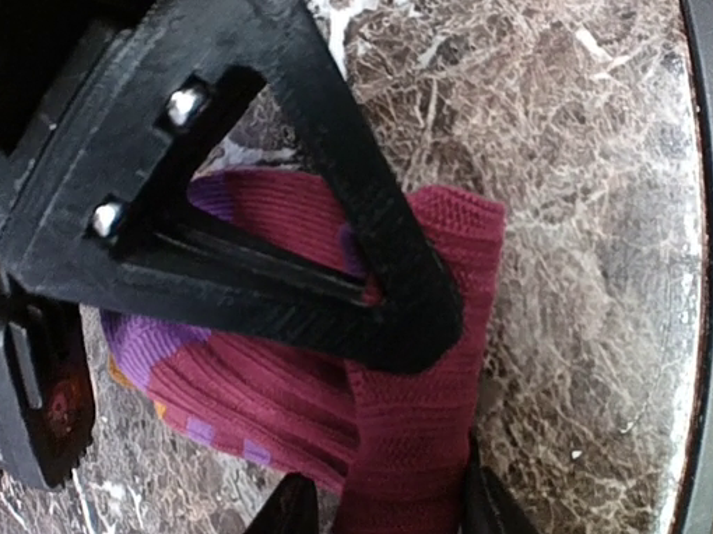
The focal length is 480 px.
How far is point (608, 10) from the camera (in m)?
0.105
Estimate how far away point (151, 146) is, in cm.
5.9
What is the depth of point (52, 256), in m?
0.062
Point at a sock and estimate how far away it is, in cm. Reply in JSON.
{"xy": [400, 501], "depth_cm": 8.4}
